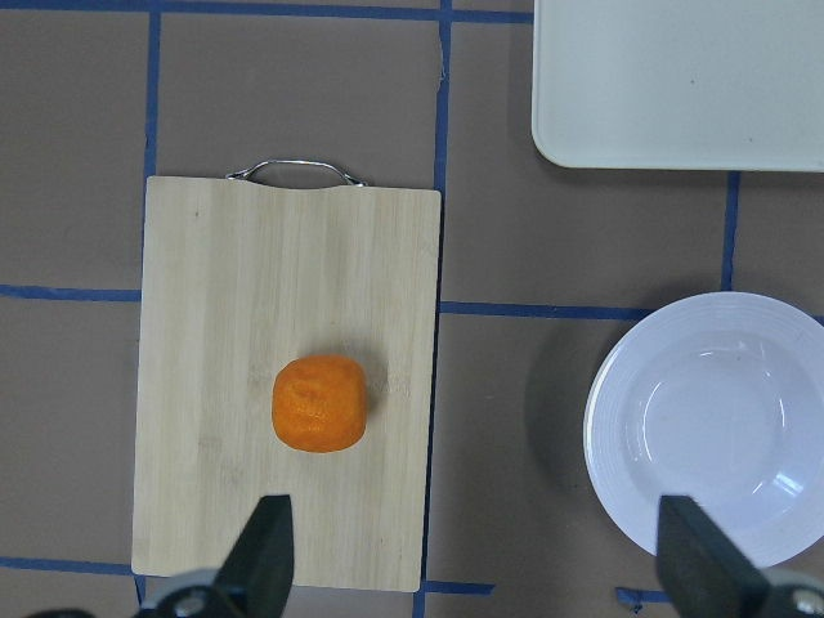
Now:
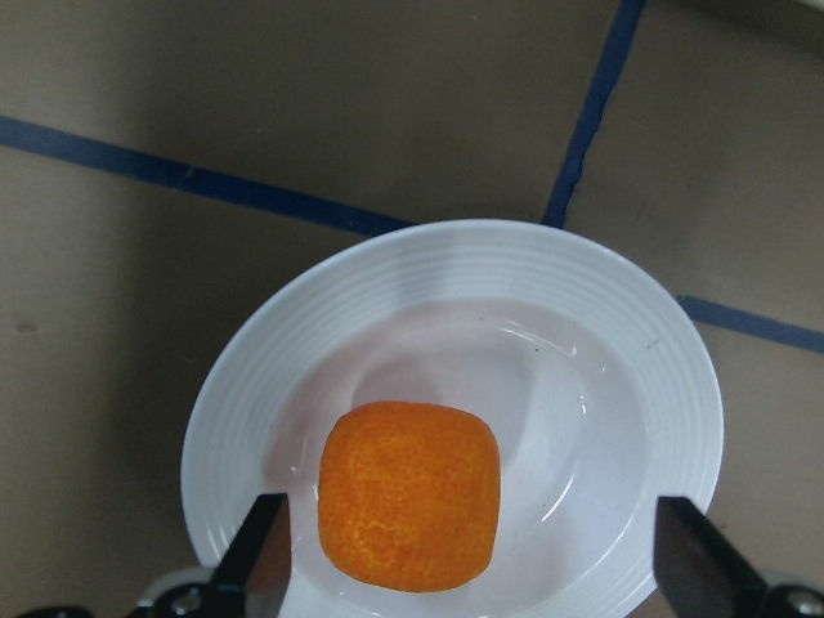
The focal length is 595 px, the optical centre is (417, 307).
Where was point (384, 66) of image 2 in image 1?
[607, 231]
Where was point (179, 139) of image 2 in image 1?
[518, 289]
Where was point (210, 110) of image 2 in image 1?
[530, 271]
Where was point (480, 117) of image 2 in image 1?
[662, 242]
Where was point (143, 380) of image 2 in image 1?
[516, 419]
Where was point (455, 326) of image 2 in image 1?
[682, 349]
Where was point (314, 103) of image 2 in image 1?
[578, 256]
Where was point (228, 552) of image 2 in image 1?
on the gripper
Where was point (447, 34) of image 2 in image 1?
[634, 208]
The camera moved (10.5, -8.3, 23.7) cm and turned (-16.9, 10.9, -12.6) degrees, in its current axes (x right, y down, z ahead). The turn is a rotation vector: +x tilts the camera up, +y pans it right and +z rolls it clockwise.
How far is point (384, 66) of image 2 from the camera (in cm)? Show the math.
Same point in image 1: (607, 231)
Lens distortion: small
Without the rotation = (607, 231) rotated by (16.9, -10.9, 12.6) degrees = (529, 83)
Shift in x = 529 - 384 = 145 px
Pixels from centre = 529 - 417 = 112 px
Depth = (focal length × move right - pixels from centre × move ahead) / shift = (595 × 10.5 - 112 × 23.7) / 145 = (6247.5 - 2654.4) / 145 = 3593.1 / 145 = 24.8 cm
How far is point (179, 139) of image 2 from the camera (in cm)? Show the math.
Same point in image 1: (518, 289)
Lens distortion: small
Without the rotation = (518, 289) rotated by (16.9, -10.9, 12.6) degrees = (428, 120)
Shift in x = 428 - 179 = 249 px
Pixels from centre = 428 - 417 = 11 px
Depth = (focal length × move right - pixels from centre × move ahead) / shift = (595 × 10.5 - 11 × 23.7) / 249 = (6247.5 - 260.7) / 249 = 5986.8 / 249 = 24.0 cm
